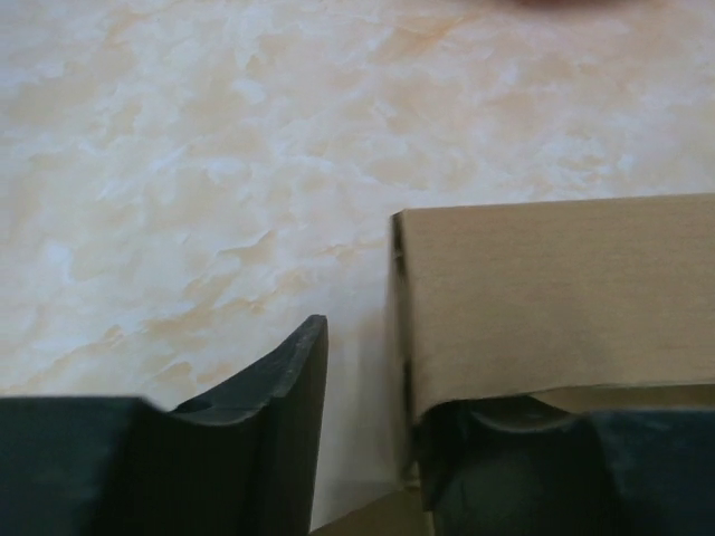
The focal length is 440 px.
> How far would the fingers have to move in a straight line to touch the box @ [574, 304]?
about 7.5 cm
